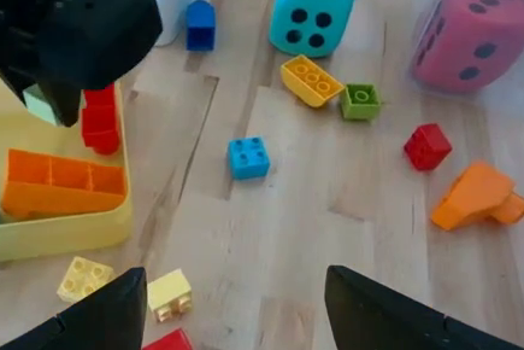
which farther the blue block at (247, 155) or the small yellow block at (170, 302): the blue block
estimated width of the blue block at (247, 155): 3.5 cm
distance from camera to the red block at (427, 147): 36.2 cm
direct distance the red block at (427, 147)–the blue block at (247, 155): 16.9 cm
